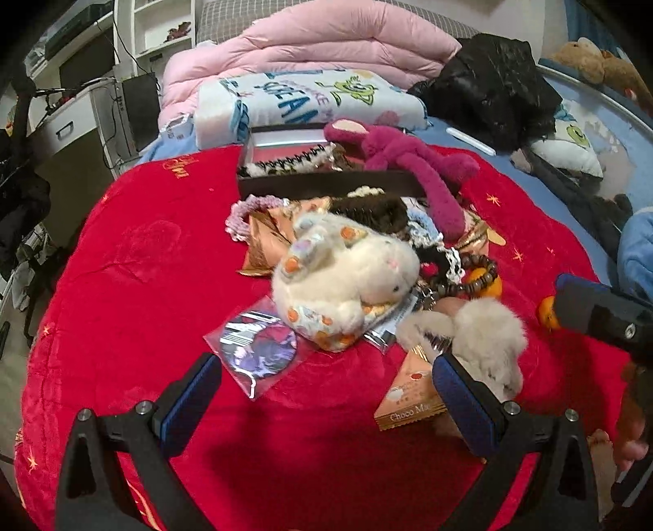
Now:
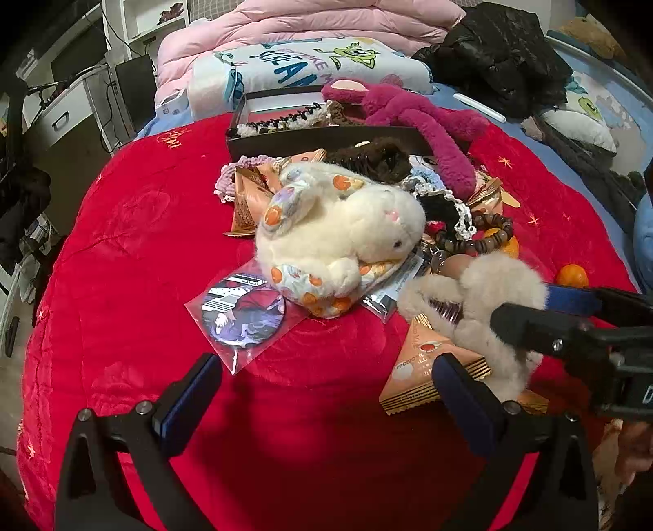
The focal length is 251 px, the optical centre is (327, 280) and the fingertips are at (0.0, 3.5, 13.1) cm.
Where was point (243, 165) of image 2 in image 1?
[253, 205]
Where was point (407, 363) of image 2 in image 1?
[399, 388]
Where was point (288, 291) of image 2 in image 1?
[304, 329]
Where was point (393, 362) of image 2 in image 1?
[388, 387]
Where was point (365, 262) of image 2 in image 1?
[367, 303]
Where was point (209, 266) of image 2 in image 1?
[225, 302]
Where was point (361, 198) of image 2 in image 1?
[366, 249]
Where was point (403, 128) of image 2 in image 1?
[400, 173]
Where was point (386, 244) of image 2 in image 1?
[386, 289]
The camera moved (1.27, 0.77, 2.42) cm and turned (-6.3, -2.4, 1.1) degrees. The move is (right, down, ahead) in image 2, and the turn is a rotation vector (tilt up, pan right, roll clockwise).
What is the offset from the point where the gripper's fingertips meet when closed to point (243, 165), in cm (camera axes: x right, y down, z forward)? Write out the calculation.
Same point in image 1: (253, 205)
Lens distortion: too large to triangulate
Estimated depth: about 22.7 cm
Right of the camera: about -8.6 cm
Down from the camera: about -11.8 cm
From the fingertips = (right, down, depth) - fingertips = (-8.6, -11.8, 22.7) - (0.0, 3.5, 13.1) = (-8.6, -15.3, 9.6) cm
Between the fingers? no
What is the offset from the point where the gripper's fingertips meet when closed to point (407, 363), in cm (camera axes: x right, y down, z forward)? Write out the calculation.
Same point in image 1: (399, 388)
Lens distortion: small
Corrected for the turn = (399, 388) rotated by (6.3, 2.4, -1.1) degrees = (409, 356)
Shift in y = 356 - 363 = -7 px, too small to triangulate
Estimated depth: about 12.0 cm
Right of the camera: about 4.2 cm
Down from the camera: about 4.3 cm
From the fingertips = (right, down, depth) - fingertips = (4.2, 4.3, 12.0) - (0.0, 3.5, 13.1) = (4.2, 0.8, -1.1) cm
Between the fingers? maybe
